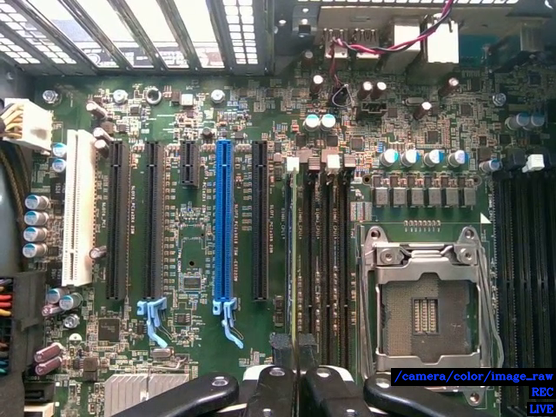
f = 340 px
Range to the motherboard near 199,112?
20.4 cm
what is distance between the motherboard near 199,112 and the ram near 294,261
10.4 cm
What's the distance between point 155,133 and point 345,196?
11.8 cm
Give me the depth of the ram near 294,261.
19.4 cm
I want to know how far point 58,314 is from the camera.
19.5 cm
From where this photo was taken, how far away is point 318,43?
19.7 cm
